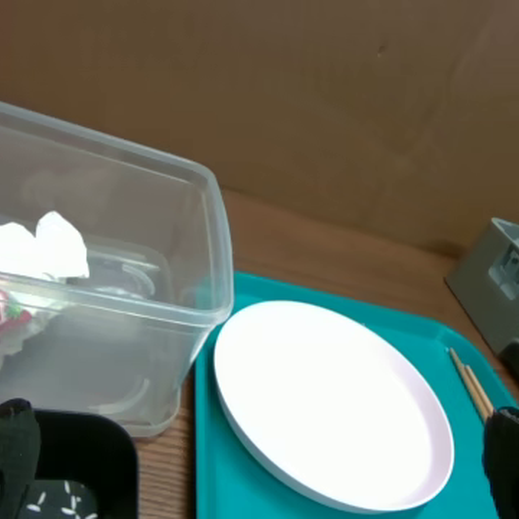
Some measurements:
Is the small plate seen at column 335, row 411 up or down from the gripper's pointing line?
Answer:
down
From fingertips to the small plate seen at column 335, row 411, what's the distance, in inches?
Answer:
10 in
